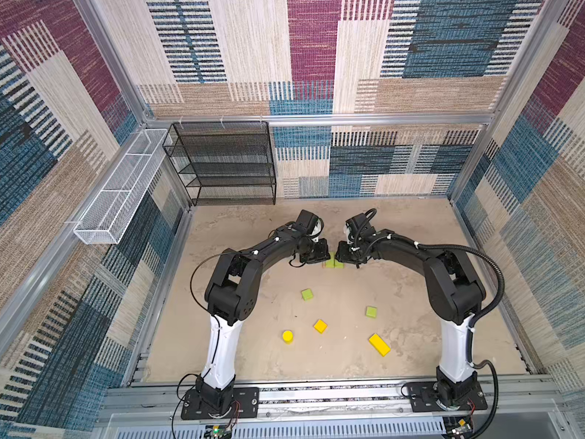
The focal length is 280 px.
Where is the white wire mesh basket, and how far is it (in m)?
(112, 204), 0.753 m
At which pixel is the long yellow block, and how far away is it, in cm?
(375, 340), 84.6 cm
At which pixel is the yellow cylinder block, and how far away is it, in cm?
(288, 337), 83.5 cm
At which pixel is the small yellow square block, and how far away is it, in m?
(320, 326), 0.873 m
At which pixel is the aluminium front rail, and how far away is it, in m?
(531, 408), 0.739 m
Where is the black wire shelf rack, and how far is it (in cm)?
(218, 164), 112.6 cm
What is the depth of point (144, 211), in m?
0.969
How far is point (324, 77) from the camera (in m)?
0.860
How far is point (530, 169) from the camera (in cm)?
83.1
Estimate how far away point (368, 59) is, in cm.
82.2
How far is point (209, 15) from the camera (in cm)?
72.8
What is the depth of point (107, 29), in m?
0.755
